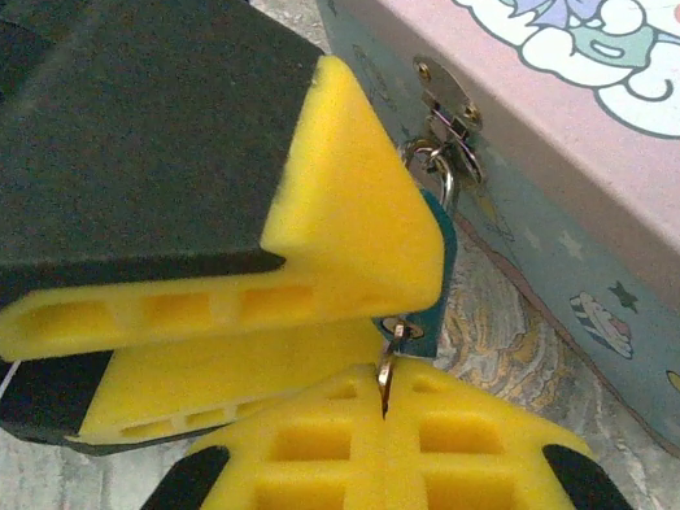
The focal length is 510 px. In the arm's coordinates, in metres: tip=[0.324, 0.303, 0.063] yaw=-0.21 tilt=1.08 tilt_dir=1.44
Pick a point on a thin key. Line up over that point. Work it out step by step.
Thin key: at (387, 357)
Going straight down, the gripper lands at: (385, 390)
Error right in the image ≈ 0.002 m
Error up in the image ≈ 0.004 m
Image right, in the arm's axes = (cos(yaw), sin(yaw)) = (cos(-0.21), sin(-0.21)) = (0.978, -0.208)
Image up, in the arm's axes = (-sin(yaw), cos(yaw)) = (0.208, 0.978)
Move = error right * image right + error up * image up = 0.002 * (0.978, -0.208) + 0.004 * (0.208, 0.978) = (0.003, 0.003) m
New position = tip + move = (0.324, 0.303) + (0.003, 0.003) = (0.327, 0.306) m
Distance to move = sqrt(0.003^2 + 0.003^2) = 0.004 m
Lined up before moving (within 0.02 m)? 0.004 < 0.02, so yes
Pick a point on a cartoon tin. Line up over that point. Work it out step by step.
Cartoon tin: at (585, 82)
Going straight down, the gripper lands at: (385, 390)
Error right in the image ≈ 0.042 m
Error up in the image ≈ 0.040 m
Image right, in the arm's axes = (cos(yaw), sin(yaw)) = (cos(-0.21), sin(-0.21)) = (0.978, -0.208)
Image up, in the arm's axes = (-sin(yaw), cos(yaw)) = (0.208, 0.978)
Move = error right * image right + error up * image up = 0.042 * (0.978, -0.208) + 0.040 * (0.208, 0.978) = (0.049, 0.030) m
New position = tip + move = (0.324, 0.303) + (0.049, 0.030) = (0.373, 0.333) m
Distance to move = sqrt(0.049^2 + 0.030^2) = 0.057 m
Lined up before moving (within 0.02 m)? 0.057 >= 0.02, so no
